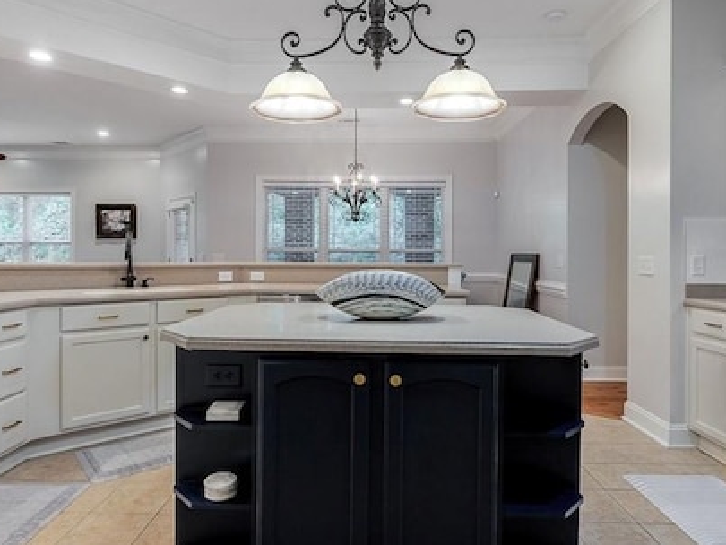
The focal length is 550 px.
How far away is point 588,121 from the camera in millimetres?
4678

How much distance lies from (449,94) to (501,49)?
8.89 ft

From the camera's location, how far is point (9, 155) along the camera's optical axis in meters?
8.13

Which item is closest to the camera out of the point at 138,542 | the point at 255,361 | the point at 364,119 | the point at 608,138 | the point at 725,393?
the point at 255,361

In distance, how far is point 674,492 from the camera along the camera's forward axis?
278cm

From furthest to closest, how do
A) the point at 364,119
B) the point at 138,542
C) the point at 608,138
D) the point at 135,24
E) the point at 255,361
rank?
the point at 364,119
the point at 608,138
the point at 135,24
the point at 138,542
the point at 255,361

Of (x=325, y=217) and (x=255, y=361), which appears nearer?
(x=255, y=361)

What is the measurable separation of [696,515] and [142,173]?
26.0ft

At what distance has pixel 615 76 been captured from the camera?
4023mm

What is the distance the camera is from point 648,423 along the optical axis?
11.8 feet

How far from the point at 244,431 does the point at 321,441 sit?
0.93 ft

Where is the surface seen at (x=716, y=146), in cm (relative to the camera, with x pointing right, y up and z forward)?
(211, 76, 333)

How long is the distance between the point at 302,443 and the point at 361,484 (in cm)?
22

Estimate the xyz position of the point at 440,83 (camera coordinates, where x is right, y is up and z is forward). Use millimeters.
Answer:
(300, 743, 2154)

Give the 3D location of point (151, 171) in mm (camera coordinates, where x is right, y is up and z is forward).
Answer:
(-3225, 1540, 8188)

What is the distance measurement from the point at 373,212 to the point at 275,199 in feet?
4.33

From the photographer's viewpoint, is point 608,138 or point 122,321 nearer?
point 122,321

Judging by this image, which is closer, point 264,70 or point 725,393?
point 725,393

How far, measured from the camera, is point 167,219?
808cm

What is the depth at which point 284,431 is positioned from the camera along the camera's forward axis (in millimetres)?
1679

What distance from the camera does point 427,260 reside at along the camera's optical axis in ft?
24.1

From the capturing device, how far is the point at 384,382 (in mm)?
1667

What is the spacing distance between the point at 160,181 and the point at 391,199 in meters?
3.58
